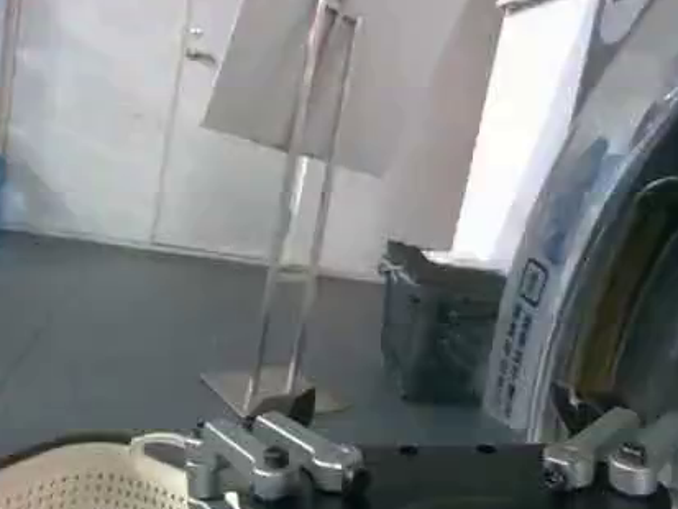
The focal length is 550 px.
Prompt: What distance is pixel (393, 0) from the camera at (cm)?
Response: 133.4 cm.

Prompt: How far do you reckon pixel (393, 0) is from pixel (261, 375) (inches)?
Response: 39.9 in.

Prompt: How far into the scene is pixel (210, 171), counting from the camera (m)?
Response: 2.932 m.

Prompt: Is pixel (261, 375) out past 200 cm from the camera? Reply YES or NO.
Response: NO.

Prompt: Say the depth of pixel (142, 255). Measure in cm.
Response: 285.4 cm.

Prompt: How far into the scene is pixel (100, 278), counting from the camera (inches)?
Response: 89.2 in.

